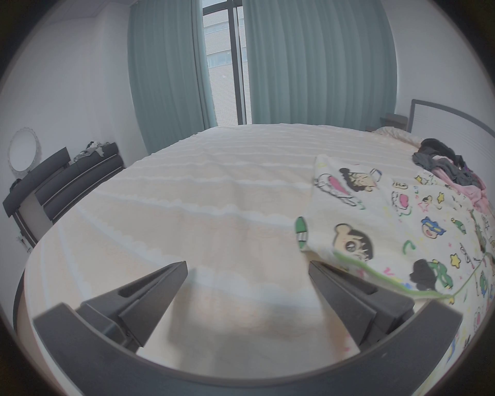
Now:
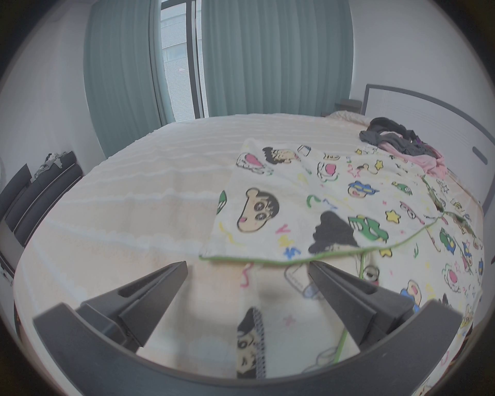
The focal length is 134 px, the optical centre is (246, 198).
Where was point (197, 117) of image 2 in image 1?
[240, 122]
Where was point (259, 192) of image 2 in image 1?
[352, 229]
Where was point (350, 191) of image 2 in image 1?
[424, 230]
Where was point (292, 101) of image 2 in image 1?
[337, 112]
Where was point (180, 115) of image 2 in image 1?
[223, 119]
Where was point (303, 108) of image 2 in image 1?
[348, 121]
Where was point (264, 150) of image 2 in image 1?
[342, 171]
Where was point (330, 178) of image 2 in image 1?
[405, 211]
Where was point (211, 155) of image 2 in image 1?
[270, 166]
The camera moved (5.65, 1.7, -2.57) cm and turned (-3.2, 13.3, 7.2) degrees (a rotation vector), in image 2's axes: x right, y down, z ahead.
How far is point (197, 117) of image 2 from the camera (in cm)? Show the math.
Match in image 1: (240, 122)
Lens distortion: too large to triangulate
Depth by eye ≈ 131.9 cm
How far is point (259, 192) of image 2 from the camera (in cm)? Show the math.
Match in image 1: (352, 229)
Lens distortion: too large to triangulate
Depth by eye ≈ 14.3 cm
